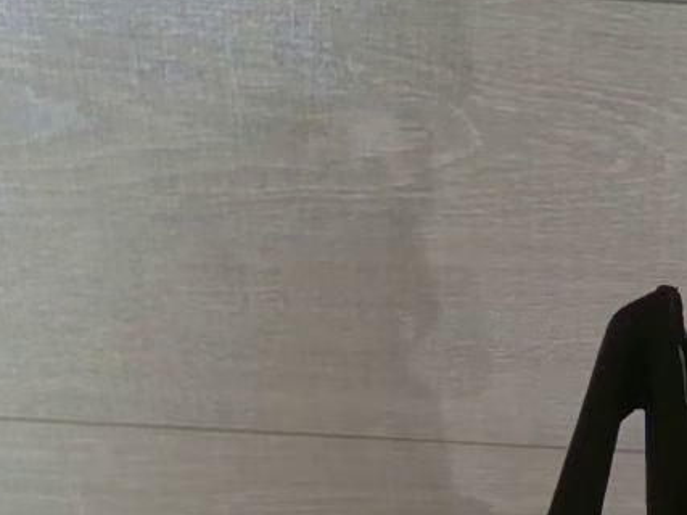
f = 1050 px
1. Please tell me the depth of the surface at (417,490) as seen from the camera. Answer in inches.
19.1 in
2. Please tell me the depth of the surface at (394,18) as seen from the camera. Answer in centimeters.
41.9 cm
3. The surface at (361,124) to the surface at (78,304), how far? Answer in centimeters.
15.3 cm
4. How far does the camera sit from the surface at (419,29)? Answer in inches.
16.5 in
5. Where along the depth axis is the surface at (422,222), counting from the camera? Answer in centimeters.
44.3 cm
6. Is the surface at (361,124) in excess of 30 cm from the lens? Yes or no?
yes
